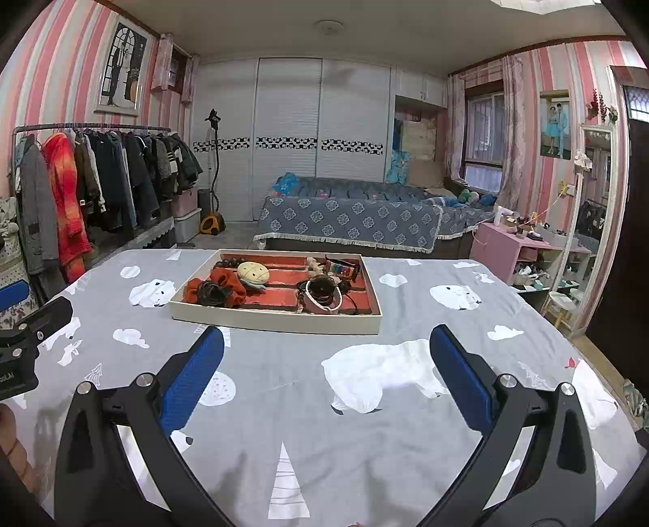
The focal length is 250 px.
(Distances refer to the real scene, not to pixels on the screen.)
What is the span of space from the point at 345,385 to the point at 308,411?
5.7 centimetres

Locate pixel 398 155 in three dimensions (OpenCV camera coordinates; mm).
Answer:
(1144, -1567, 3498)

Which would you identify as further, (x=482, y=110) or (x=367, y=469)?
(x=482, y=110)

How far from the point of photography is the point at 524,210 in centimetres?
194.9

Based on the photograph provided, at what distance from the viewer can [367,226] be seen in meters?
1.750

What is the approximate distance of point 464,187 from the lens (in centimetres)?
293.9

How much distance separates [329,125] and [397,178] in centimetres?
130.3

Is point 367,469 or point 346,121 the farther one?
point 346,121

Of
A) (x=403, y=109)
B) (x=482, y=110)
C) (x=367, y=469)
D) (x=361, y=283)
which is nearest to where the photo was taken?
(x=367, y=469)

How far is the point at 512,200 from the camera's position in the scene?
6.469ft

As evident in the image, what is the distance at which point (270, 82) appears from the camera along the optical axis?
2934 mm

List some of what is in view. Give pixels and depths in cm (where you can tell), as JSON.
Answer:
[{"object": "light bangle", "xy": [321, 302]}, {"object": "shallow cream tray", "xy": [276, 320], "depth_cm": 35.0}]

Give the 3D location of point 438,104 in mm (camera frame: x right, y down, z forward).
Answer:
(1812, -2438, 3137)

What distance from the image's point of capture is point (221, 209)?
3580 mm

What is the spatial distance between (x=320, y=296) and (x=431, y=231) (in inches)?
64.42

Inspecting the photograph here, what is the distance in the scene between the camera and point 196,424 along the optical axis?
194 mm

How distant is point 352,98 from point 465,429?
3.864 m

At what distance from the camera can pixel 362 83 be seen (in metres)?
3.025
